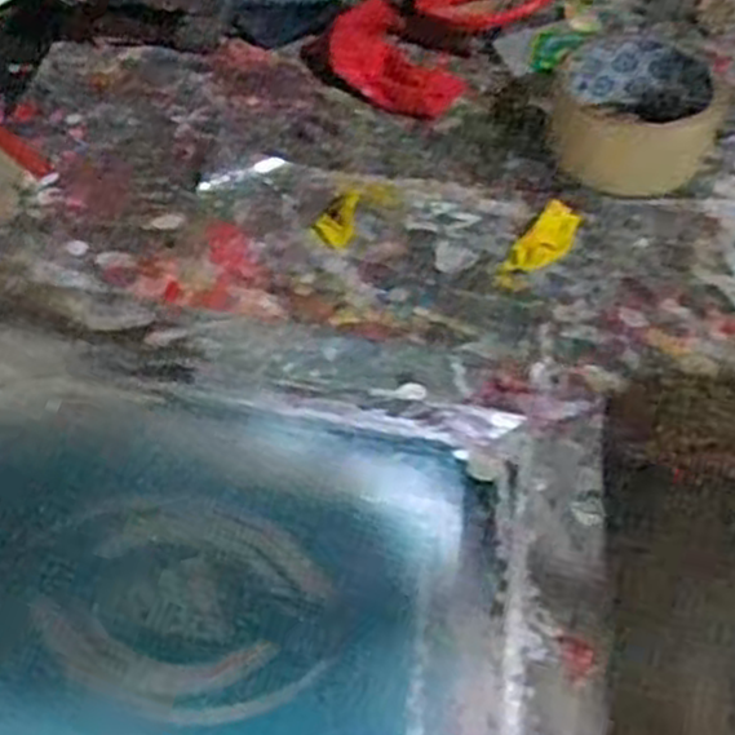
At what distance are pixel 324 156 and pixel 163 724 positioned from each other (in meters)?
0.330

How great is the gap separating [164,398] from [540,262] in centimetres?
21.3

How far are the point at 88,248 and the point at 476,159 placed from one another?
232 millimetres

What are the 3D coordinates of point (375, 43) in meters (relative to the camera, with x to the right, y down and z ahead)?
(0.005, -0.204, 0.631)

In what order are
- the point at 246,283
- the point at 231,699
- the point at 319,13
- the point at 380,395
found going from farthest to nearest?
the point at 319,13, the point at 246,283, the point at 380,395, the point at 231,699

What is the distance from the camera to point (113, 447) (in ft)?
1.568

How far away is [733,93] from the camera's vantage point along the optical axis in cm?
63.5

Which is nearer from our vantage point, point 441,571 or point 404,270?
point 441,571

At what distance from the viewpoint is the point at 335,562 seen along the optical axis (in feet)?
1.519

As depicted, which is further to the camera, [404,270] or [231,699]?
[404,270]

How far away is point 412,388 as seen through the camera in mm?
468

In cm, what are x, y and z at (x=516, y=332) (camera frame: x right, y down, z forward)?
(7.2, -1.9, 53.8)

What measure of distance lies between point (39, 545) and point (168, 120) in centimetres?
28.6

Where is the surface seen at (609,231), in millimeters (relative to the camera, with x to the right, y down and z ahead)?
(126, -74, 572)

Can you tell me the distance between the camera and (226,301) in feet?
1.746

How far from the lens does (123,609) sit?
0.439m

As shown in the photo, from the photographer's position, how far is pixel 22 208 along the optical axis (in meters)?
0.544

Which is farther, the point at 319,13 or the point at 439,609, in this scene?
the point at 319,13

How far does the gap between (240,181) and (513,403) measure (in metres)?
0.209

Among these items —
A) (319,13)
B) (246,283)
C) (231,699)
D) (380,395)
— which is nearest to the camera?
(231,699)

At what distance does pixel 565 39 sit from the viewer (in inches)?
26.13

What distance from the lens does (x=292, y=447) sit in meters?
0.487

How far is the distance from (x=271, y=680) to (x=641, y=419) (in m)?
0.215
